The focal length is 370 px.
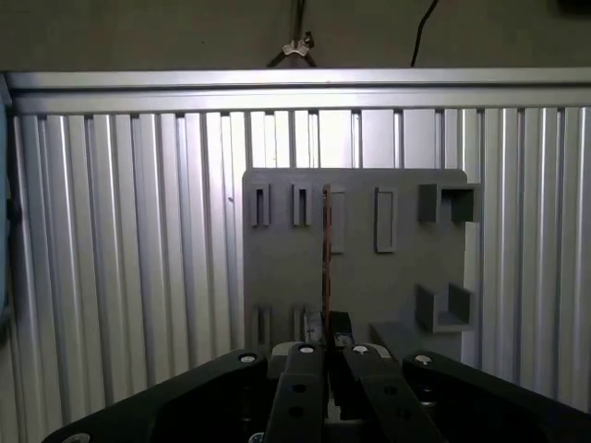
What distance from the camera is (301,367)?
0.338 feet

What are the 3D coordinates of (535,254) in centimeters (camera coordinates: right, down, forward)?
(23.4, 2.8, 35.4)

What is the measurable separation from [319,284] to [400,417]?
10.22 inches

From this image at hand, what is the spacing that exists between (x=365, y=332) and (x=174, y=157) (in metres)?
0.237

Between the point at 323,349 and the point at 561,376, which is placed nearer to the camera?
the point at 323,349

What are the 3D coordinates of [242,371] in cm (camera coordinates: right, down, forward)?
(-1.5, 4.1, 10.1)

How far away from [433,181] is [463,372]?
0.261 metres

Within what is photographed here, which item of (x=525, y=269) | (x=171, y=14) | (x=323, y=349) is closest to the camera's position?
(x=323, y=349)

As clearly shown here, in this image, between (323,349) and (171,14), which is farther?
(171,14)

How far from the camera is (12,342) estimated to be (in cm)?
32.9

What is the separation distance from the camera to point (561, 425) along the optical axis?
7.3cm

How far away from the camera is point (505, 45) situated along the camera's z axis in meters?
1.160

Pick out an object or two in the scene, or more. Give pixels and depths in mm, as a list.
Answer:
- ribbed metal bench [139, 259]: 331 mm
- slotted grey holder [360, 278]: 336 mm

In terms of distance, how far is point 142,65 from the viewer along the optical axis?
42.00 inches

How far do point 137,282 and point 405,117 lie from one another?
28.9cm

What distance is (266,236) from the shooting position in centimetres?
32.7

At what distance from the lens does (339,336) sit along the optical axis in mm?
134

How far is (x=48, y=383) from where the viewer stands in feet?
1.094
